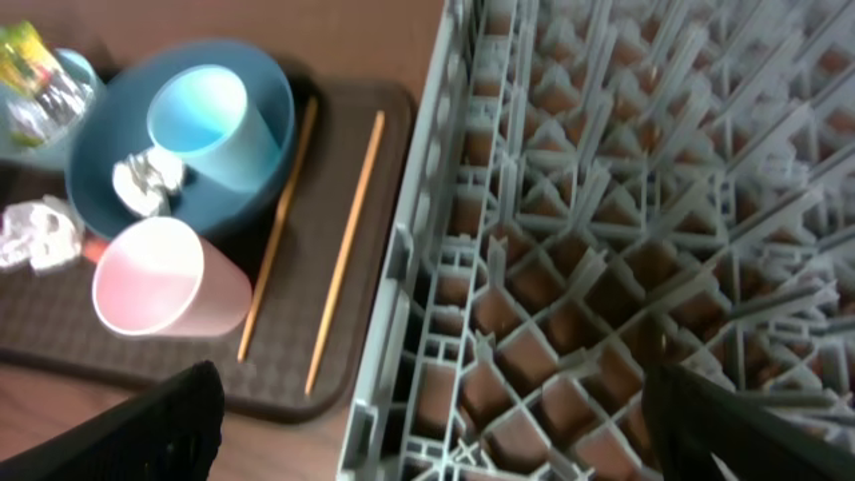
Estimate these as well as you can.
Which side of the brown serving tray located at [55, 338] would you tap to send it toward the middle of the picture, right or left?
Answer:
Left.
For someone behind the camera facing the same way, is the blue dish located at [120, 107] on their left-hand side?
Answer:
Yes.
